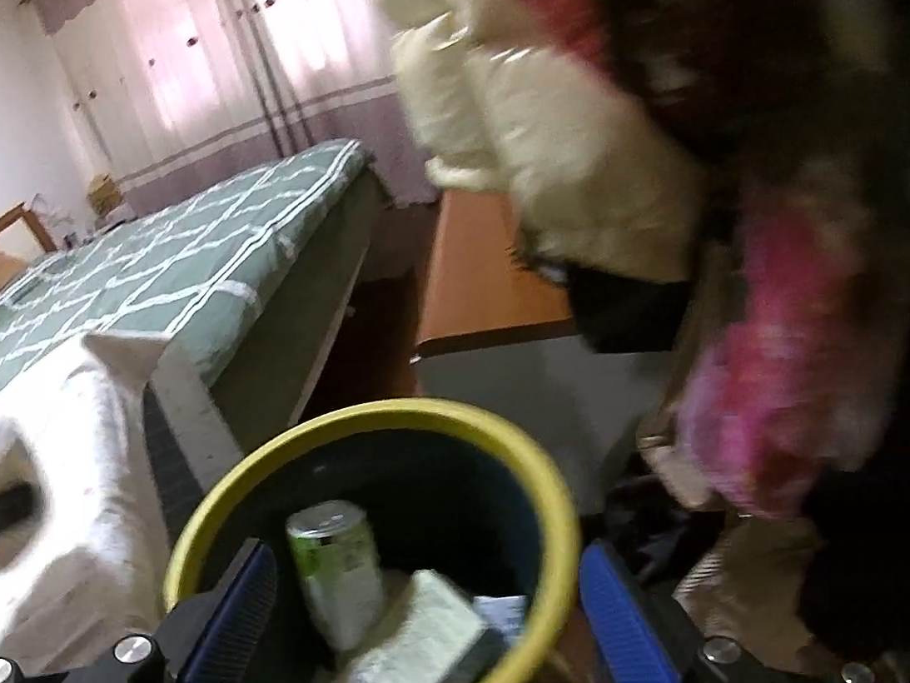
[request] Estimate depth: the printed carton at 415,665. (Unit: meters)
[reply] The depth is 0.313 meters.
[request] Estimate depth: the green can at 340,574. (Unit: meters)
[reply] The depth is 0.333 meters.
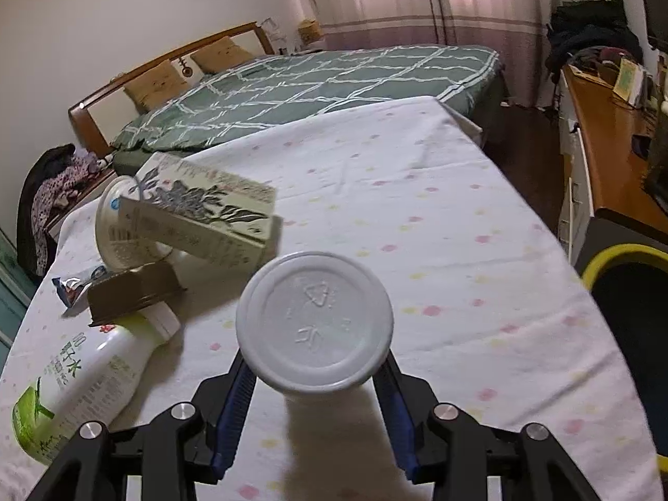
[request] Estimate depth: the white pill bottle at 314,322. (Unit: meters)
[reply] The depth is 0.095 meters.
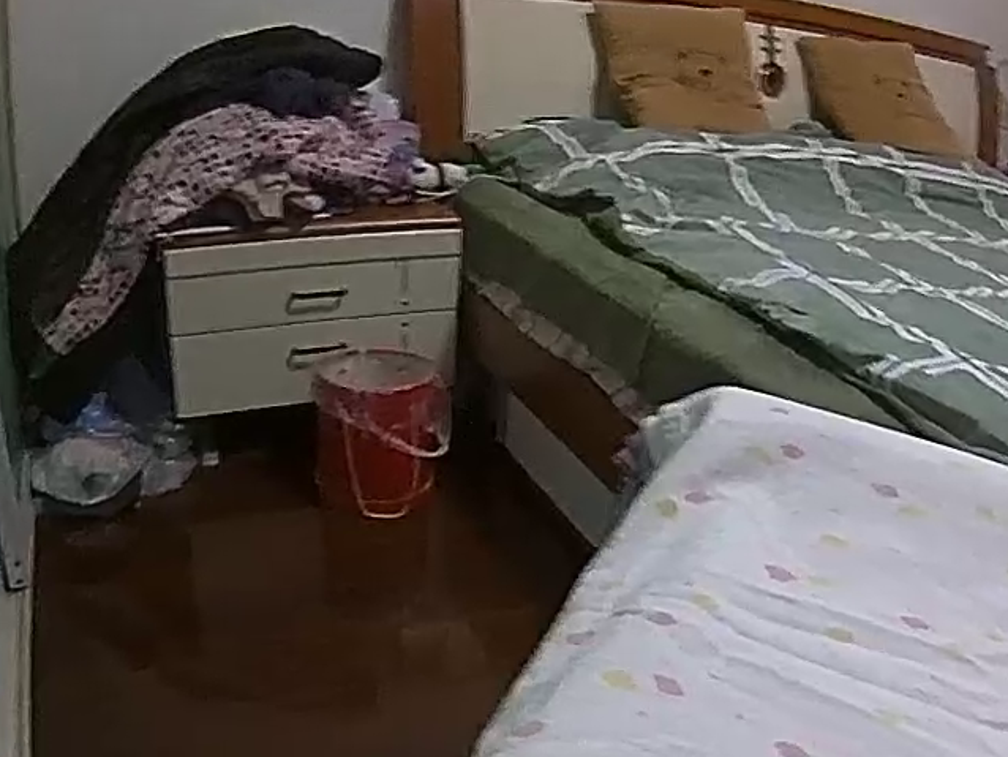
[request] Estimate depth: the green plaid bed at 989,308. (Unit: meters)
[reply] The depth is 1.343 meters.
